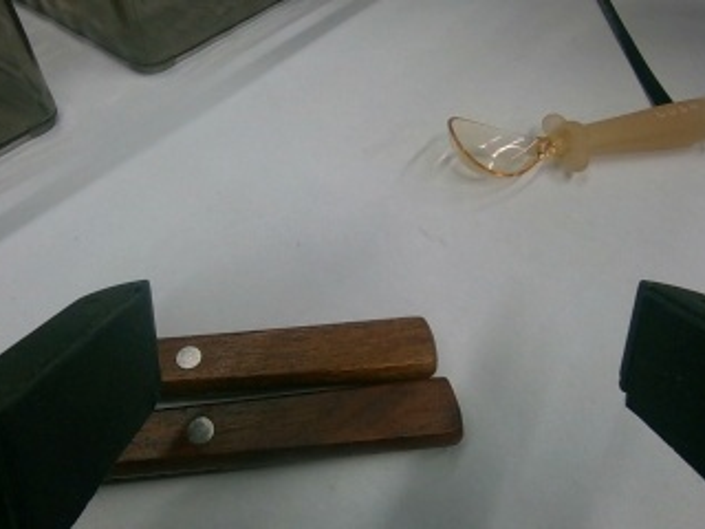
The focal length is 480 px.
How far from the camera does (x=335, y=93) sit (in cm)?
20.0

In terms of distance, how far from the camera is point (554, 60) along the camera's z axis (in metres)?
0.234

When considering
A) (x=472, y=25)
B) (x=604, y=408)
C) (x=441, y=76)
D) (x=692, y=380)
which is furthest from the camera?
(x=472, y=25)

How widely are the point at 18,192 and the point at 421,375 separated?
13.9 centimetres

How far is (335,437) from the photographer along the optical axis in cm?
10.9

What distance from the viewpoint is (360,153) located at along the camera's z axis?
0.590 feet

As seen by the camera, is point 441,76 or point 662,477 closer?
point 662,477

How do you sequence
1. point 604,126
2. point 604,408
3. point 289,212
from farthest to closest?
1. point 604,126
2. point 289,212
3. point 604,408

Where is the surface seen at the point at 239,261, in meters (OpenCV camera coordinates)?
(-0.035, -0.001, 0.146)

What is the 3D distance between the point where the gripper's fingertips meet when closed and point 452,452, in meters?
0.044

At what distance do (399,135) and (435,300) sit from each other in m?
0.076

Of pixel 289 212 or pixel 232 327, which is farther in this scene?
pixel 289 212

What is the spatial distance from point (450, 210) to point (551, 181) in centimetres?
4.6

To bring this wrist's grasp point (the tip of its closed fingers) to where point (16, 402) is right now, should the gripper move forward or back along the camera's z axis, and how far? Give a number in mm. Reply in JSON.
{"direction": "back", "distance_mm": 62}

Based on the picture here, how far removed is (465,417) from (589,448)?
0.033 m

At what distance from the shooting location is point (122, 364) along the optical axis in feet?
0.235

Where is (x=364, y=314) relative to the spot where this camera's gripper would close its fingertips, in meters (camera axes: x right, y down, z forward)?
(-0.005, 0.007, 0.026)

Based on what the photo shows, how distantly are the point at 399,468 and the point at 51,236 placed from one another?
4.78 inches

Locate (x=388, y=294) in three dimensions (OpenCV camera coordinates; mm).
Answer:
(11, 9, 145)

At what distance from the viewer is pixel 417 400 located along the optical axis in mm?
116

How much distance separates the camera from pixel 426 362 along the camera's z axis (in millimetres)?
120

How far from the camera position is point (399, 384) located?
11.8cm

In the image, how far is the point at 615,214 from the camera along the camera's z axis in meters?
0.176

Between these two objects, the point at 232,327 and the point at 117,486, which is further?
the point at 232,327

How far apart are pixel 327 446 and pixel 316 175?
0.096 metres

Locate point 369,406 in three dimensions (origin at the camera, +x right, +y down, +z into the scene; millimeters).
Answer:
(4, 34, 114)

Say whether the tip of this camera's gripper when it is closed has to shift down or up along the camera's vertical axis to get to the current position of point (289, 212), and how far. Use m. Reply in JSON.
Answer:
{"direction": "up", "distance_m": 0.025}
